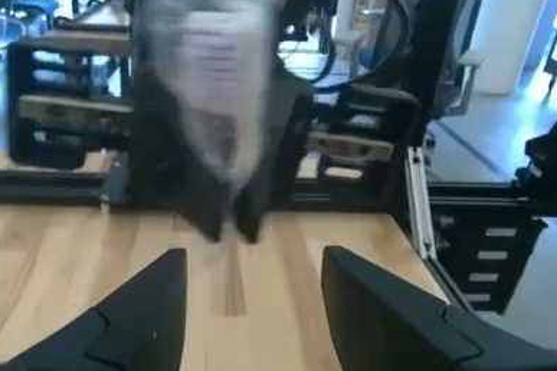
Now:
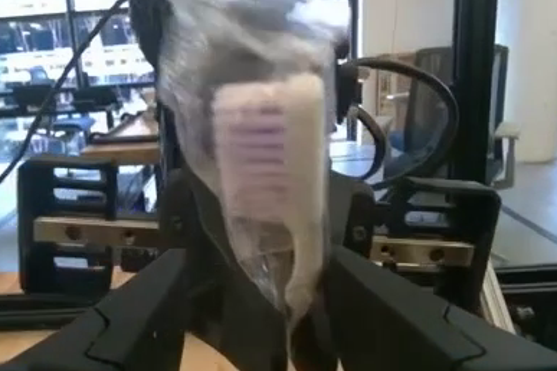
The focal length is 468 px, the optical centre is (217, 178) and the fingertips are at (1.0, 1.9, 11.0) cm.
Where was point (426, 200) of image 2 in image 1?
[363, 104]
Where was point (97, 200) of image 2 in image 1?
[74, 83]
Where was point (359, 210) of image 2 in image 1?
[300, 109]
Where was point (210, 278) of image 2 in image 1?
[174, 155]
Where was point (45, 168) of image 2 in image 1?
[28, 50]
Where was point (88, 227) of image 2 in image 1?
[67, 107]
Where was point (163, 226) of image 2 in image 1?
[136, 111]
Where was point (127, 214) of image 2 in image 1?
[101, 98]
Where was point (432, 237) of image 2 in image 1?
[361, 136]
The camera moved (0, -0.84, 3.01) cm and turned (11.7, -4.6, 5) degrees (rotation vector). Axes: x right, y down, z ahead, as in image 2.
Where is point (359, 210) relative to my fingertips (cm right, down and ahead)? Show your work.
Match in image 1: (300, 109)
Lens distortion: small
Without the rotation = (300, 109) rotated by (-11.7, 4.6, -5) degrees = (336, 196)
Disparity in x = 336 − 359 = -23 px
Pixels from centre = 336 − 217 = 119 px
Depth = (focal length × move right − pixels from centre × move ahead) / disparity = (468 × 0 − 119 × 3.01) / (-23) = (0 − 358.19) / (-23) = -358.19 / (-23) = 15.6 cm
Right of the camera = (x − centre x) × depth / focal length = (359 − 217) × 15.6 / 468 = 4.7 cm
Down from the camera = (y − centre y) × depth / focal length = (210 − 178) × 15.6 / 468 = 1.1 cm
Offset = (right, down, depth) − fingertips = (4.7, 1.1, 15.6) − (1.0, 1.9, 11.0) = (3.7, -0.8, 4.6) cm
Would the fingertips close on that exact spot? no
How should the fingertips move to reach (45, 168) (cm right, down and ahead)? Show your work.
Match in image 1: (28, 50)
Lens distortion: small
Without the rotation = (28, 50) rotated by (-11.7, 4.6, -5) degrees = (70, 165)
Disparity in x = 70 − 45 = 25 px
Pixels from centre = 70 − 217 = -147 px
Depth = (focal length × move right − pixels from centre × move ahead) / disparity = (468 × 0 − (-147) × 3.01) / 25 = (0 − (-442.47)) / 25 = 442.47 / 25 = 17.7 cm
Right of the camera = (x − centre x) × depth / focal length = (45 − 217) × 17.7 / 468 = -6.5 cm
Down from the camera = (y − centre y) × depth / focal length = (168 − 178) × 17.7 / 468 = -0.4 cm
Offset = (right, down, depth) − fingertips = (-6.5, -0.4, 17.7) − (1.0, 1.9, 11.0) = (-7.5, -2.3, 6.7) cm
Would the fingertips close on that exact spot? no
